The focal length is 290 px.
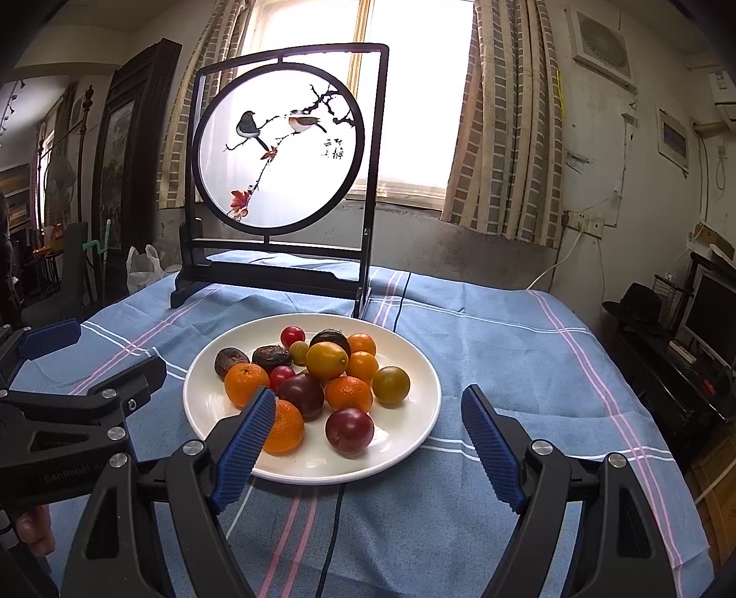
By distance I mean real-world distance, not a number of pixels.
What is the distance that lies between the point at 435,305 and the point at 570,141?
0.983 m

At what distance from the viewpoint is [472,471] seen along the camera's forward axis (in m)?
0.206

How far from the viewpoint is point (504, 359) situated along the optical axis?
1.235 feet

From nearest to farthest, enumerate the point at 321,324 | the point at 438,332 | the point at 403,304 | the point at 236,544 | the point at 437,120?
the point at 236,544, the point at 321,324, the point at 438,332, the point at 403,304, the point at 437,120

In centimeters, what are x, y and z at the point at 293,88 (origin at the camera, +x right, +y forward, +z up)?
(-11.8, 35.9, 33.6)

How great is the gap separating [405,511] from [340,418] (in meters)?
0.090

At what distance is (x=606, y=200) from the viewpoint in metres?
0.847

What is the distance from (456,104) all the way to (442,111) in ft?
0.216

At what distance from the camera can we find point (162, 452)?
180 mm

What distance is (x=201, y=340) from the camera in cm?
35.3

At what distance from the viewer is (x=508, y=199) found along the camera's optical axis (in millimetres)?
835

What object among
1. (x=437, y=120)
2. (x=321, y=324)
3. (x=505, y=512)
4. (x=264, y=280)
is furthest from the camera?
(x=437, y=120)

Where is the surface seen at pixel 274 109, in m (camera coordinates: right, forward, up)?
(-0.148, 0.372, 0.305)

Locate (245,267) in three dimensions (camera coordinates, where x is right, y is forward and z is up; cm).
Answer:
(-21.8, 48.1, 5.7)

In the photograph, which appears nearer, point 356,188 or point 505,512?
point 505,512

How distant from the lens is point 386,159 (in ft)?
3.483

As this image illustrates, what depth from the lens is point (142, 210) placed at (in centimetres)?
115.2

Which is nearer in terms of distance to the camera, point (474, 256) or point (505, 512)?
point (505, 512)

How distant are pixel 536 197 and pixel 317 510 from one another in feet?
3.300

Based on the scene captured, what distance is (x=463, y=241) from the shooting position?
3.490 feet

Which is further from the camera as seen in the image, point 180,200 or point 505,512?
point 180,200

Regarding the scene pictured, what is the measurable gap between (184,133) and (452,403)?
1358 millimetres

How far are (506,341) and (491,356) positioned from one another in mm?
64
